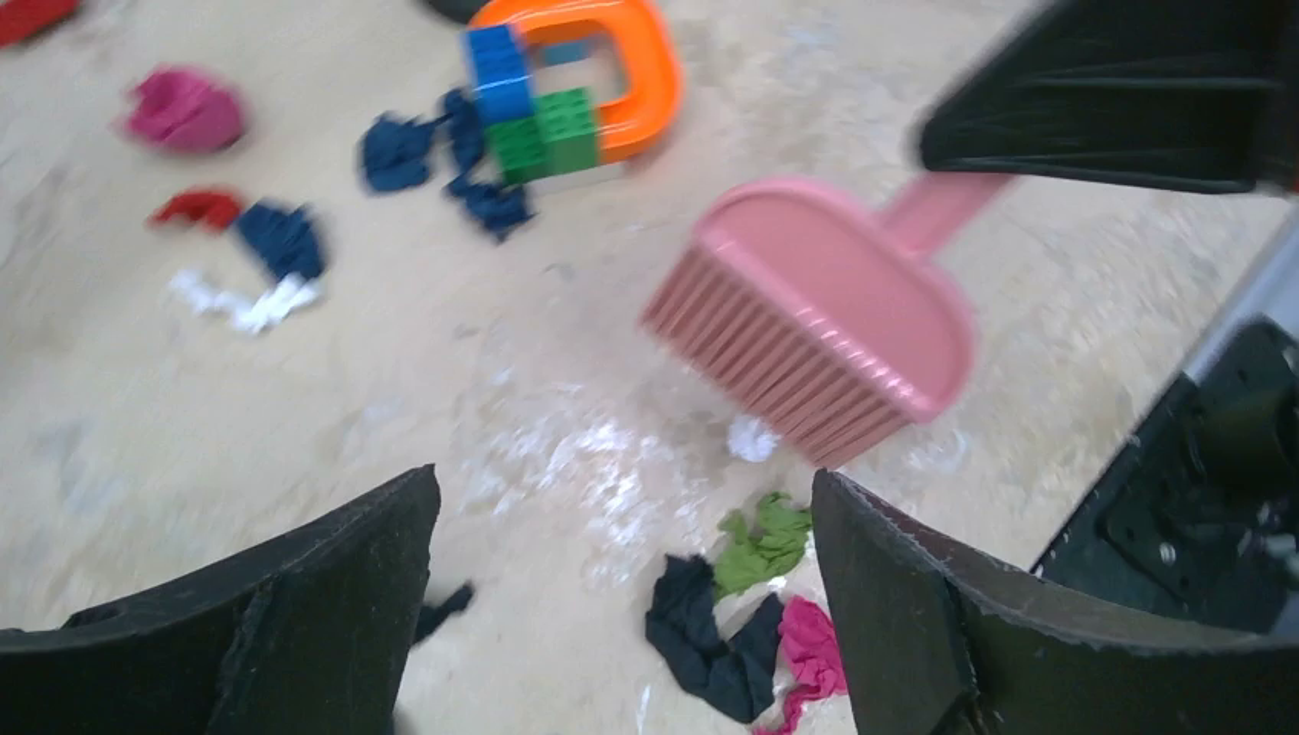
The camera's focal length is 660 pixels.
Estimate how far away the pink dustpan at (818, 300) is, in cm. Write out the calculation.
Physical size ≈ 11.5 cm
Edge pixels: (673, 271), (973, 332)
Apparent size = √((973 − 673)² + (332 − 271)²) = 306 px
Distance from the camera = focal length × physical size / apparent size = 660 × 11.5 / 306 = 24.8 cm
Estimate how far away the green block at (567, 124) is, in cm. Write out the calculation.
Physical size ≈ 4.4 cm
Edge pixels: (561, 93), (577, 169)
Apparent size = √((577 − 561)² + (169 − 93)²) = 78 px
Distance from the camera = focal length × physical size / apparent size = 660 × 4.4 / 78 = 37.2 cm
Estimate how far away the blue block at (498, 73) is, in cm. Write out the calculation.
Physical size ≈ 3.0 cm
Edge pixels: (474, 78), (526, 69)
Apparent size = √((526 − 474)² + (78 − 69)²) = 53 px
Distance from the camera = focal length × physical size / apparent size = 660 × 3.0 / 53 = 37.4 cm
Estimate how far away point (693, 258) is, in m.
0.262
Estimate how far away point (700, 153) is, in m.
0.448
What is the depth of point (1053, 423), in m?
0.421
